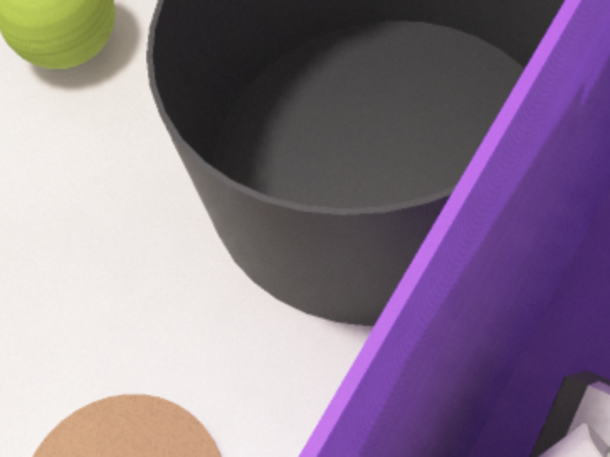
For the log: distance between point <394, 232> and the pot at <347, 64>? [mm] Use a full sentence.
A straight line from point <394, 232> to the pot at <347, 64> would be 190 mm long.

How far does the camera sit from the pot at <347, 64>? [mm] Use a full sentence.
The pot at <347, 64> is at a depth of 643 mm.

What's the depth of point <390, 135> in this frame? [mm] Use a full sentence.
The range from the camera to point <390, 135> is 614 mm.

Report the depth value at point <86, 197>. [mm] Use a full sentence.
The photo places point <86, 197> at a depth of 628 mm.

